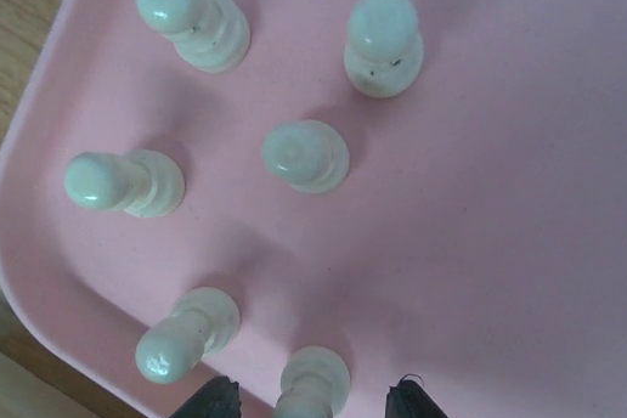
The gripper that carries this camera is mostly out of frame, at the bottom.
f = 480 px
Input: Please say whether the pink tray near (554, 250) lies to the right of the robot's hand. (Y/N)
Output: Y
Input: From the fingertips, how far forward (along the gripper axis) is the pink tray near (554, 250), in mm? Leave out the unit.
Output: 18
